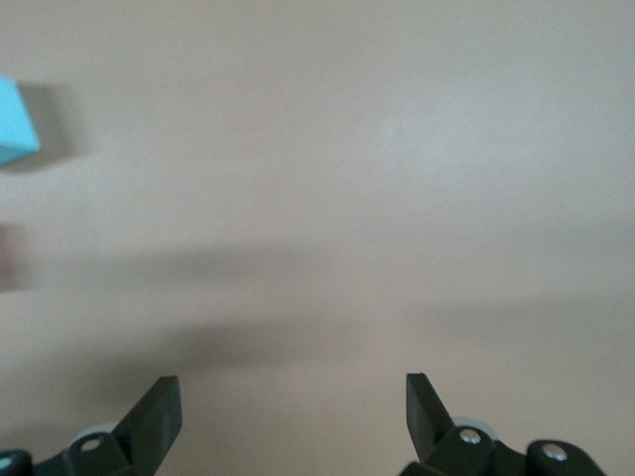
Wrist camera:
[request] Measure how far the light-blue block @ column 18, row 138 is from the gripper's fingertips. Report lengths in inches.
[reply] 12.2
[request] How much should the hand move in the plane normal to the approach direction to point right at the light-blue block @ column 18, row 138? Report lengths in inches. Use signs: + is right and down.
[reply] [-9.1, -4.9]
